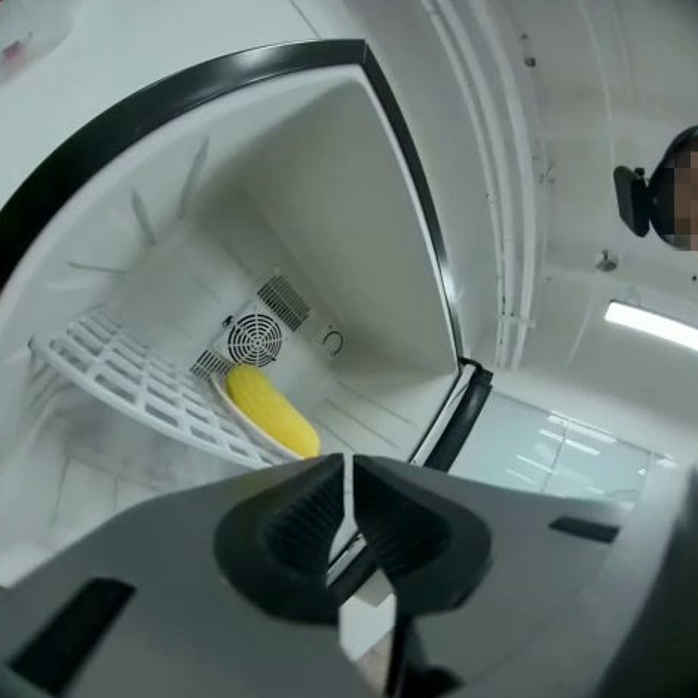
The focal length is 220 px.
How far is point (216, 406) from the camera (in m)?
0.209
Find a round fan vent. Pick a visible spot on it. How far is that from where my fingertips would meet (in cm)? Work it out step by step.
Where the fingertips would meet: pixel (366, 449), depth: about 11.0 cm
Round fan vent: pixel (254, 339), depth: about 30.3 cm
Ahead = object depth - fingertip depth = 30.3 - 11.0 = 19.3 cm
Right of the fingertips: about -14.5 cm
Down from the fingertips: about -6.5 cm
Straight-line distance = sqrt(ahead^2 + right^2 + down^2) = sqrt(19.3^2 + (-14.5)^2 + (-6.5)^2) = 25.0 cm
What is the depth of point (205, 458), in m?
0.294
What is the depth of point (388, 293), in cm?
27.1
